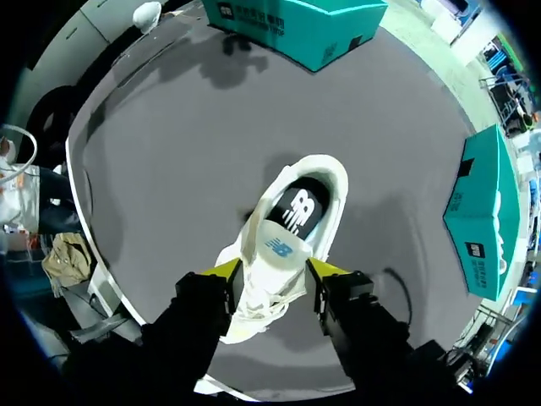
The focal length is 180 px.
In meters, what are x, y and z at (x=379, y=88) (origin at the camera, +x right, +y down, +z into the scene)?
(0.220, -0.224, 0.281)

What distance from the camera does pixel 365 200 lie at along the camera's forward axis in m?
0.259

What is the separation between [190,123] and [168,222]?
175 millimetres

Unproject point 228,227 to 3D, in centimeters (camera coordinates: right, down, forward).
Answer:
(-6.8, 4.9, 25.7)

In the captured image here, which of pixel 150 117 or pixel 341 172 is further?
pixel 150 117

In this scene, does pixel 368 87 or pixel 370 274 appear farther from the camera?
pixel 368 87

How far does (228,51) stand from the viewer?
29.4 centimetres

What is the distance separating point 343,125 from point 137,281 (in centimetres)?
48.4

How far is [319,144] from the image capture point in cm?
26.8

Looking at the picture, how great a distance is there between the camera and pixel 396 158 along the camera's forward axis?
26.5 cm

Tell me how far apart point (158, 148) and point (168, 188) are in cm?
8.2

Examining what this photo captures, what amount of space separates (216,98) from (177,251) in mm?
274

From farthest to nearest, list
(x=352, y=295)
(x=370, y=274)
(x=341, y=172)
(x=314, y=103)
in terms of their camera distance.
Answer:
(x=314, y=103)
(x=370, y=274)
(x=341, y=172)
(x=352, y=295)

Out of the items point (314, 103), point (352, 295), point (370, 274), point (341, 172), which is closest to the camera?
point (352, 295)

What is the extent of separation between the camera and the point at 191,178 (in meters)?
0.265

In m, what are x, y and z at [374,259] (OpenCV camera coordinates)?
(0.164, 0.106, 0.250)

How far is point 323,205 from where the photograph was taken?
21.8cm

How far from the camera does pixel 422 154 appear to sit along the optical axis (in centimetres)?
26.6

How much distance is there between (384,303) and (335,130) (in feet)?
1.063

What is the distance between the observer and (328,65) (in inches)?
11.27

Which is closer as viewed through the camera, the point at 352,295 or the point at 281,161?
the point at 352,295

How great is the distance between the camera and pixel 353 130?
270 mm

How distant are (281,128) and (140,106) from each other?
325mm
